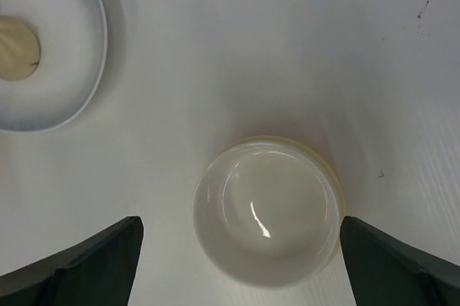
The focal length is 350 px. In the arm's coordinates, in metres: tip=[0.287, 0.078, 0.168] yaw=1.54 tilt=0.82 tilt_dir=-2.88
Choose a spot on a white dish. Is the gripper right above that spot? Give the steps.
White dish: pixel (269, 205)
Where the gripper would land: (296, 186)
Gap right in the picture ≈ -0.023 m
Gap up in the picture ≈ -0.016 m
Picture right, in the arm's axes = (cos(yaw), sin(yaw)) = (cos(1.54), sin(1.54)) = (0.031, 1.000)
Picture up, in the arm's axes = (-sin(yaw), cos(yaw)) = (-1.000, 0.031)
Move = gap right × picture right + gap up × picture up = -0.023 × (0.031, 1.000) + (-0.016) × (-1.000, 0.031) = (0.015, -0.023) m
New position = tip + move = (0.287, 0.078) + (0.015, -0.023) = (0.302, 0.055) m
Length of the move = √(0.015² + (-0.023)²) = 0.027 m
Lined up (within 0.02 m)? 0.027 ≥ 0.02, so no
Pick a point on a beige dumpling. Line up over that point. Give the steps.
Beige dumpling: pixel (5, 43)
Where the gripper would land: (296, 186)
Gap right in the picture ≈ -0.261 m
Gap up in the picture ≈ 0.129 m
Picture right, in the arm's axes = (cos(yaw), sin(yaw)) = (cos(1.54), sin(1.54)) = (0.031, 1.000)
Picture up, in the arm's axes = (-sin(yaw), cos(yaw)) = (-1.000, 0.031)
Move = gap right × picture right + gap up × picture up = -0.261 × (0.031, 1.000) + 0.129 × (-1.000, 0.031) = (-0.137, -0.257) m
New position = tip + move = (0.287, 0.078) + (-0.137, -0.257) = (0.150, -0.179) m
Length of the move = √((-0.137)² + (-0.257)²) = 0.291 m
Lined up already (within 0.02 m)? 0.291 ≥ 0.02, so no
